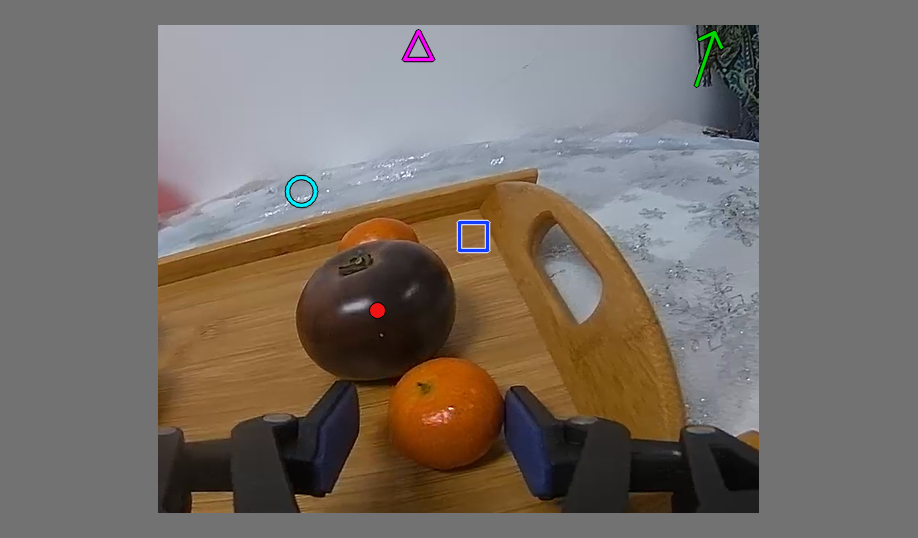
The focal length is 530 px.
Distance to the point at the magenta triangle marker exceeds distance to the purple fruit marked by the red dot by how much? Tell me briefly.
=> Roughly 40.2 centimeters.
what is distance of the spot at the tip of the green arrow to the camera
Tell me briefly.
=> It's about 51.9 centimeters away.
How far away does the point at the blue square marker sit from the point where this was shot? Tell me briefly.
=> I'd estimate 31.6 centimeters.
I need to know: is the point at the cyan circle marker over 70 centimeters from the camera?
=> No
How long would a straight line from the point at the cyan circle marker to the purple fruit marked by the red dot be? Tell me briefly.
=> 34.6 centimeters
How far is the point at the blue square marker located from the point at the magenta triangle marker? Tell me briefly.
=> Estimated: 37.7 centimeters.
